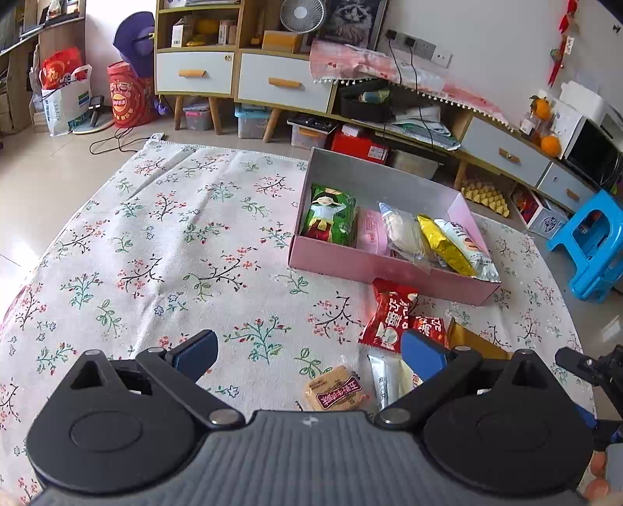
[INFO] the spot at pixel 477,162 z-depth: 100.6 centimetres.
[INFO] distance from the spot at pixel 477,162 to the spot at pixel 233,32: 113.5 centimetres.
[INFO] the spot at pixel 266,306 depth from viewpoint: 26.5 centimetres.
